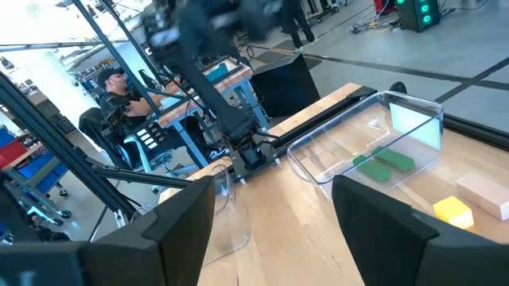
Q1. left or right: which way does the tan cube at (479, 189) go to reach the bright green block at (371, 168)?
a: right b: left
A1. b

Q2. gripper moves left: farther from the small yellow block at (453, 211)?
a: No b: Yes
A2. b

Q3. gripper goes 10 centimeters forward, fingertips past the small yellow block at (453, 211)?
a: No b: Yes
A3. a

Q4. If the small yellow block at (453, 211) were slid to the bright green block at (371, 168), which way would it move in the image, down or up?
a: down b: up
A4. b

